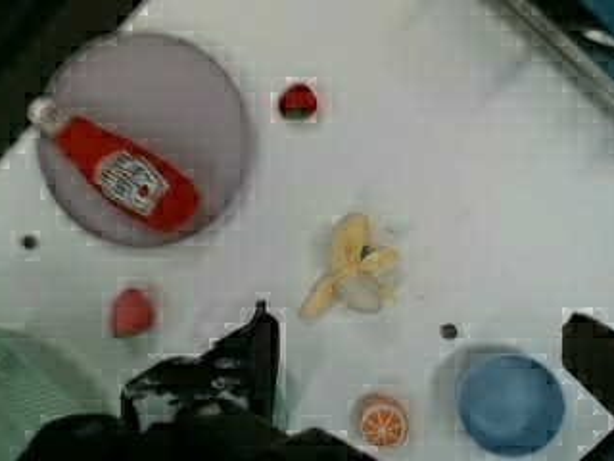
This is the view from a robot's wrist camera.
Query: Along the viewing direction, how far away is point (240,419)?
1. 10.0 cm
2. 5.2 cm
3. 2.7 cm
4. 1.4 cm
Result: 1.
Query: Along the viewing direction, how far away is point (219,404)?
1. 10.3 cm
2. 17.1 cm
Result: 1.
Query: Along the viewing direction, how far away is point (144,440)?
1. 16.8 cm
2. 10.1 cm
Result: 2.
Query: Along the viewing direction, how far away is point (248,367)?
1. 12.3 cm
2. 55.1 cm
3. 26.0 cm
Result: 1.
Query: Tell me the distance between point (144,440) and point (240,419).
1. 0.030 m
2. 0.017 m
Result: 2.
